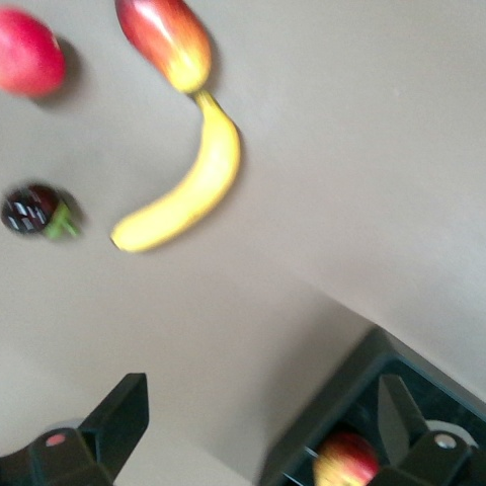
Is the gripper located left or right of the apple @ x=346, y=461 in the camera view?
left

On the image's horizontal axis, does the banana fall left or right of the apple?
left

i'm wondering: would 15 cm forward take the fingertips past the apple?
no

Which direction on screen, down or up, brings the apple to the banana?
up

